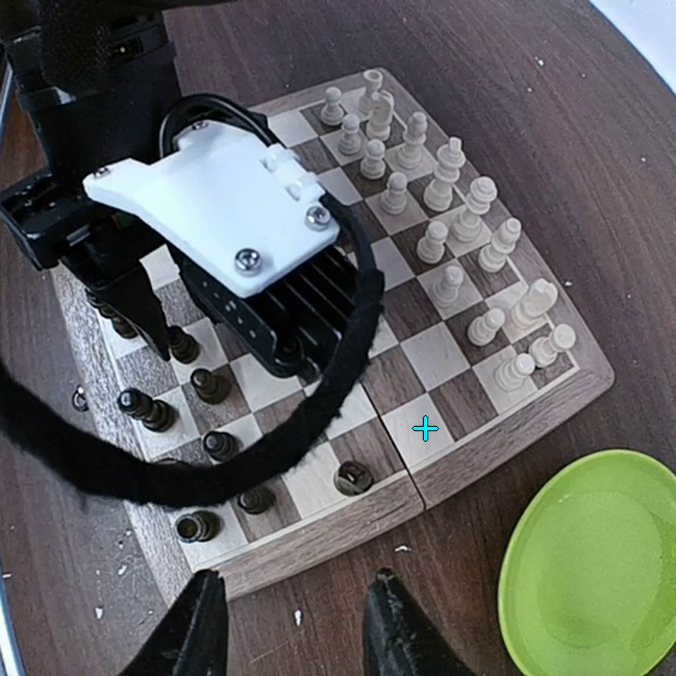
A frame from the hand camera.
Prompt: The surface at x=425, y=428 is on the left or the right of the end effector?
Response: right

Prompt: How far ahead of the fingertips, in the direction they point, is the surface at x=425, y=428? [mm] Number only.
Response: 136

